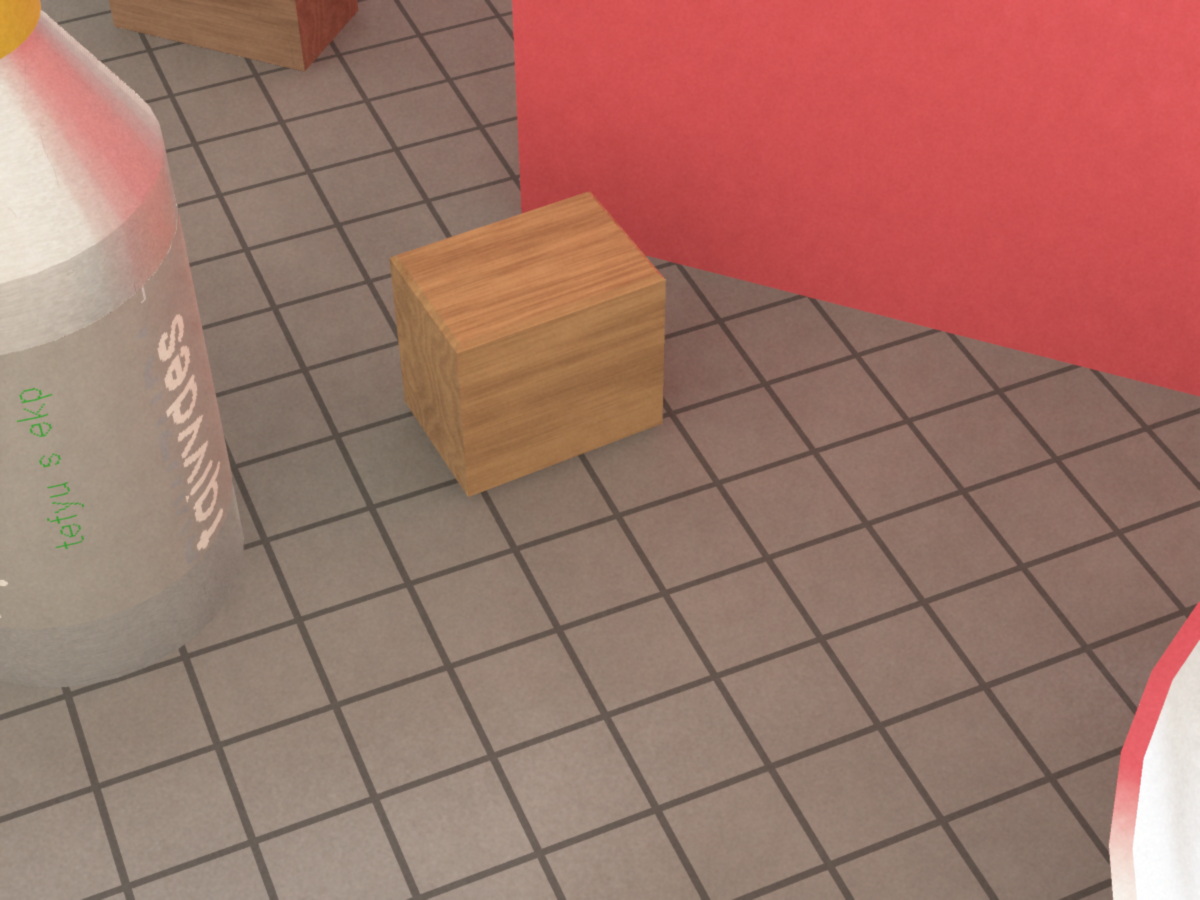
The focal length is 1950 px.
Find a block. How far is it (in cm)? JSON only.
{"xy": [530, 340], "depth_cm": 32.5}
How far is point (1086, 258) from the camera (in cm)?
35.0
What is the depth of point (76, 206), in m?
0.260
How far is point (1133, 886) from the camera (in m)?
0.243
